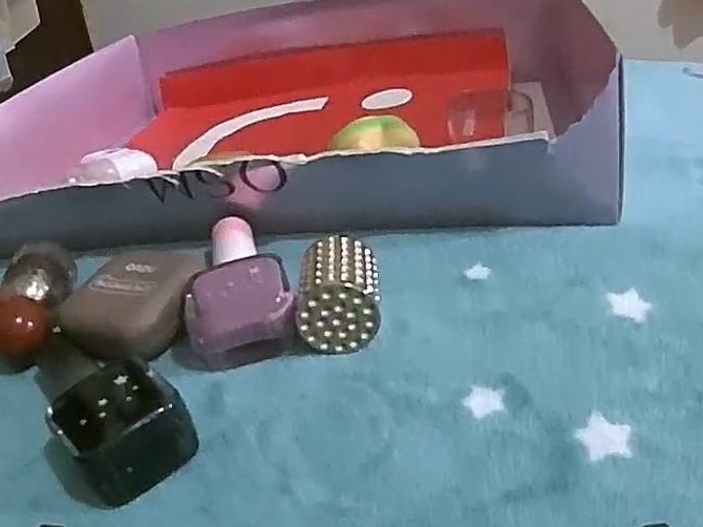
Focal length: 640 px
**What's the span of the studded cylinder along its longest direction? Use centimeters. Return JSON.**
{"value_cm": 3.8}

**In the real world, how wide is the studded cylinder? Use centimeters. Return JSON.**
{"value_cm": 2.4}

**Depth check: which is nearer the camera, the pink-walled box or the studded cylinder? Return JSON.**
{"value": "studded cylinder"}

